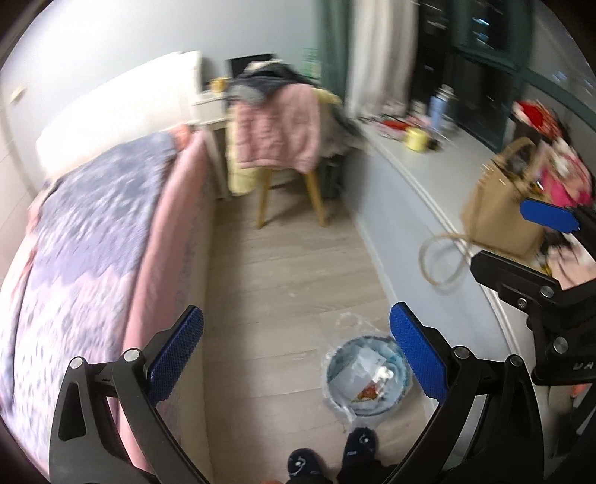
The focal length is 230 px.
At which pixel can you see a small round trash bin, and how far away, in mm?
(367, 376), 534 mm

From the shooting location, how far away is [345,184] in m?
1.39

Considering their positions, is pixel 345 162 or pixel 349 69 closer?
pixel 349 69

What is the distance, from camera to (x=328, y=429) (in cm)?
63.9

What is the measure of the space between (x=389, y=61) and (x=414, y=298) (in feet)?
3.42

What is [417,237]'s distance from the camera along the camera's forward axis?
706 mm

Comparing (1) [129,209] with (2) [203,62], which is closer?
(1) [129,209]

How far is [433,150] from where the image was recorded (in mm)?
769

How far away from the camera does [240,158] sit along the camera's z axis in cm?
75.8

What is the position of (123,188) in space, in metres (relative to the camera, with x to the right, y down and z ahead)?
(-0.932, -0.288, 0.959)

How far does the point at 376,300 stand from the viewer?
1.00m

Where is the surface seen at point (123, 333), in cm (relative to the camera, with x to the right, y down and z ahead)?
(-45.5, 24.3, 44.4)

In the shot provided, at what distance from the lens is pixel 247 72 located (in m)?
0.67

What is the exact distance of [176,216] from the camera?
2.682 ft

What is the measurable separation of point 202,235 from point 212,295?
0.32m

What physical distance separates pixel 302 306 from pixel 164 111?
1470mm

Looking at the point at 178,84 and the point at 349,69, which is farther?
the point at 178,84

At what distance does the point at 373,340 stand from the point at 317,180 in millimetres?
1066
